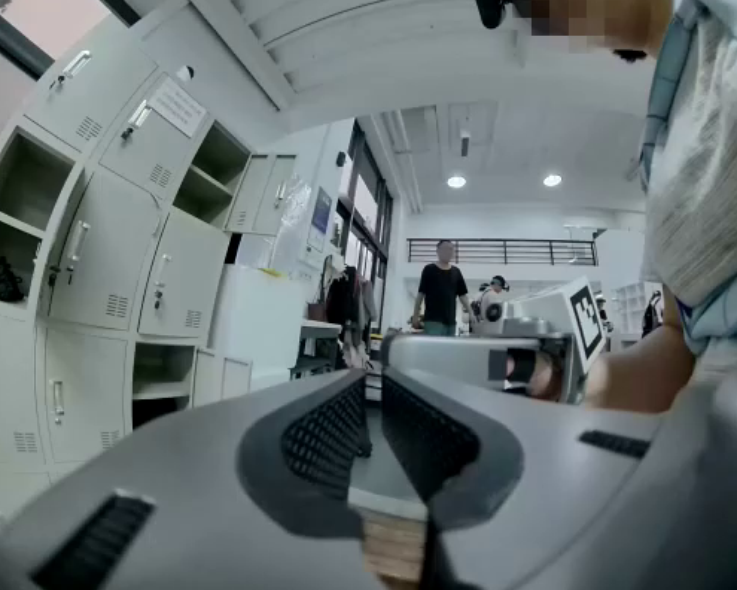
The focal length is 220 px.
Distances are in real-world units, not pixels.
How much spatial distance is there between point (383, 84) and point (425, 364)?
5.532 feet

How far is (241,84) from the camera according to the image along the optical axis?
1006 mm

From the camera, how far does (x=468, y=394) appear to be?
0.080 metres

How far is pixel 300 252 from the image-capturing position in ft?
6.311

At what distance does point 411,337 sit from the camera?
0.441 feet

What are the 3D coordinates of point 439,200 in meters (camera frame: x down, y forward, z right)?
(-2.390, 5.234, 1.839)

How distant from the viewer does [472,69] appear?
2.749ft

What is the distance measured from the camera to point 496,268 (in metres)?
4.738

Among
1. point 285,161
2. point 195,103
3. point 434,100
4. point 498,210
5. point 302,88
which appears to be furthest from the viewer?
point 498,210

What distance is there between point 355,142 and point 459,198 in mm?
3163

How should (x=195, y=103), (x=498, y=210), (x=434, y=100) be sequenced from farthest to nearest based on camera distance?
(x=498, y=210) → (x=434, y=100) → (x=195, y=103)

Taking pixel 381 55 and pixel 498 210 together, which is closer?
pixel 381 55

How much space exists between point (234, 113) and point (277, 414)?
69.47 inches

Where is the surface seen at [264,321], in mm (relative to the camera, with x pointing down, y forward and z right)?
(130, 1002, -484)

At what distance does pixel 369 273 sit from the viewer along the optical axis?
165.22 inches

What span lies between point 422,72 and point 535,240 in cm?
493.2

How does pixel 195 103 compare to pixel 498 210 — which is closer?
pixel 195 103

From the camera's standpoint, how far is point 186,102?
0.497m

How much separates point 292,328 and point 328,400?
120.3 centimetres

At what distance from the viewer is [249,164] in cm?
85.8

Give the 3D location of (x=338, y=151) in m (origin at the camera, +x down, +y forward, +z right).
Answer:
(-1.690, 2.307, -0.362)

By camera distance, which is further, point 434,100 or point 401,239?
point 401,239

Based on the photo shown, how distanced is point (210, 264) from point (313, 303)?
4.687 ft
